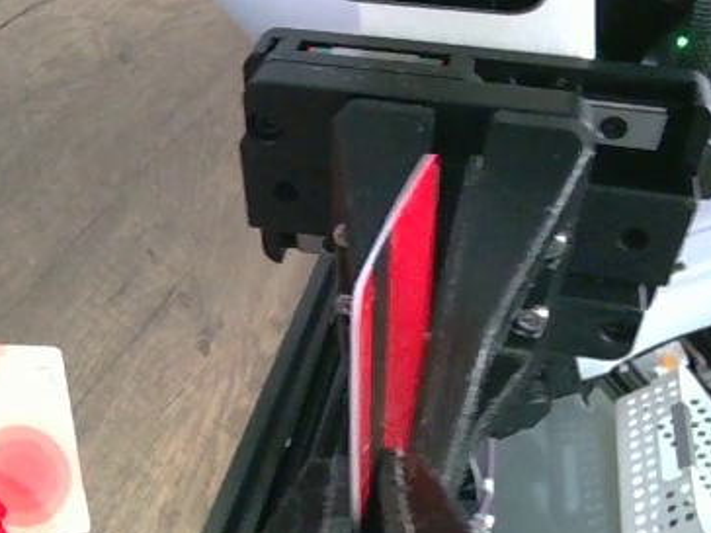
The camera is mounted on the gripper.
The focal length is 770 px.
point (x=252, y=250) depth from viewpoint: 513 mm
point-to-point distance point (x=364, y=231)–point (x=381, y=209): 5 mm
distance to point (x=545, y=389) minus distance to point (x=364, y=231): 288 mm
lens-to-point (x=305, y=79) distance: 155 mm
